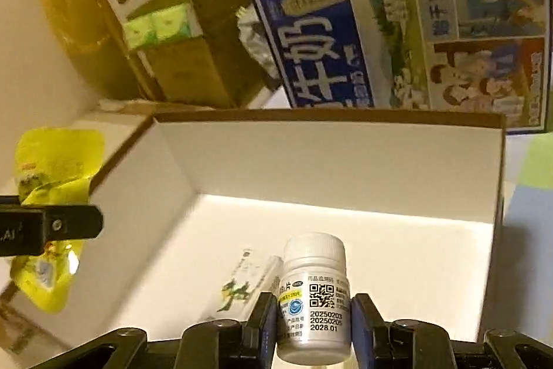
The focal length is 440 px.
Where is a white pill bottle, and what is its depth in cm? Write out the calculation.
Position in the image: (313, 286)
Edge pixels: (278, 298), (349, 298)
Apparent size = 349 − 278 = 71 px
True size ≈ 2.2 cm
Distance from the camera = focal length × true size / apparent size = 440 × 2.2 / 71 = 13.6 cm
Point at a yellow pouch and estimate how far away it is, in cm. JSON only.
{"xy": [55, 162], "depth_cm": 22.8}
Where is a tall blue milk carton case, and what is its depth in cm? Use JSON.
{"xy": [420, 11], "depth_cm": 36.7}
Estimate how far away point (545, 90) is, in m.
0.396
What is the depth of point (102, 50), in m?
1.398
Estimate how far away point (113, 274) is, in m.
0.402
